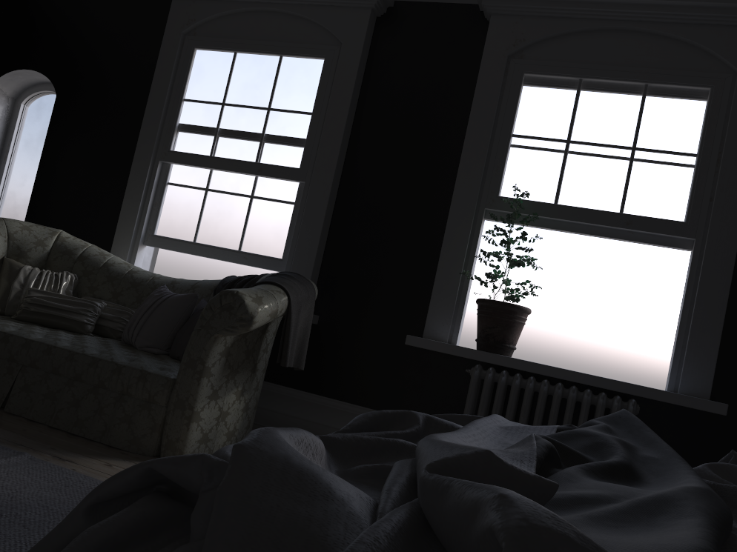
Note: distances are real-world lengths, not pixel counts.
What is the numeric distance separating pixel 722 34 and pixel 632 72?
57cm

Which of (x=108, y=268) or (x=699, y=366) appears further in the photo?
(x=108, y=268)

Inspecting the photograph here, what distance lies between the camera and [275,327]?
405cm

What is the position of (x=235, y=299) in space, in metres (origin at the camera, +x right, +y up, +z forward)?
(-0.68, -0.12, 3.34)

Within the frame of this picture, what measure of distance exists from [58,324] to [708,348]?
4.15 meters

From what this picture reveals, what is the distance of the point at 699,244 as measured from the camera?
13.8 feet

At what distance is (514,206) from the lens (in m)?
4.59

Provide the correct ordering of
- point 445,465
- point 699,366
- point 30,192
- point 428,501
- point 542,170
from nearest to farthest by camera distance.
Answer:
point 428,501, point 445,465, point 699,366, point 542,170, point 30,192

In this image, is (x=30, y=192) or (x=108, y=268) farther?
(x=30, y=192)

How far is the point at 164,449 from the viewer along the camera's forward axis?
3373 millimetres

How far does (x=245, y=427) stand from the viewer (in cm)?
393

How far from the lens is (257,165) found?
5249mm

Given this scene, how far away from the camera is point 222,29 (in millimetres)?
5558

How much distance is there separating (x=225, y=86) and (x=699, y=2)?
11.6 feet

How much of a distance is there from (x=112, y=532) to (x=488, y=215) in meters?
4.20

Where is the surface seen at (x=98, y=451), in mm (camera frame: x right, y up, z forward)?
(-1354, -883, 3282)

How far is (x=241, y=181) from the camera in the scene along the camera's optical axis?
5.37m

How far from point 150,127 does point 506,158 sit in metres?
2.99

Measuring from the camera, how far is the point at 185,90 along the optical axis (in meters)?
5.58

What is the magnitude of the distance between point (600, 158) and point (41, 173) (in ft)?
15.9

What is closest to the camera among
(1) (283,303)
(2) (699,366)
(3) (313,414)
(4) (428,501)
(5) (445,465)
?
(4) (428,501)

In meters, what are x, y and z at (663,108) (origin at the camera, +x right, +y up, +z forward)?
(1.96, 1.12, 4.41)

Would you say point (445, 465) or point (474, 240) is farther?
point (474, 240)
